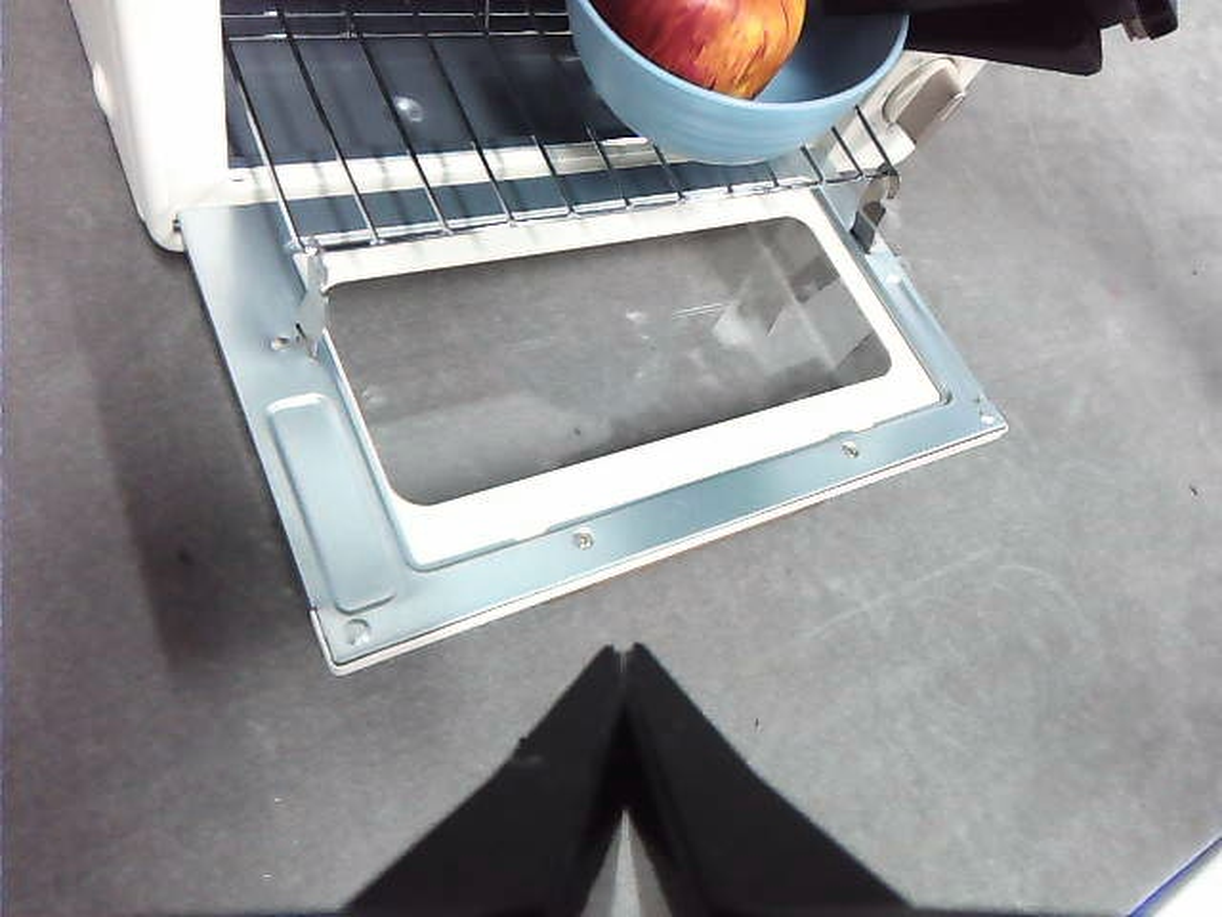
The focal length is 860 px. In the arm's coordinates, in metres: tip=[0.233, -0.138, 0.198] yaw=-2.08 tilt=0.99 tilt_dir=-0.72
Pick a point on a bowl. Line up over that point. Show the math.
Bowl: pixel (736, 115)
Where the gripper would land: (452, 872)
Gap right in the image ≈ 0.050 m
Gap up in the image ≈ 0.206 m
Image right, in the arm's axes = (cos(yaw), sin(yaw)) = (cos(-2.08), sin(-2.08)) = (-0.487, -0.873)
Image up, in the arm's axes = (-sin(yaw), cos(yaw)) = (0.873, -0.487)
Move = gap right × image right + gap up × image up = 0.050 × (-0.487, -0.873) + 0.206 × (0.873, -0.487) = (0.155, -0.144) m
Target = tip + move = (0.233, -0.138) + (0.155, -0.144) = (0.388, -0.282) m
Distance to move = √(0.155² + (-0.144)²) = 0.212 m
Lined up before the move (within 0.02 m)? 0.212 ≥ 0.02, so no
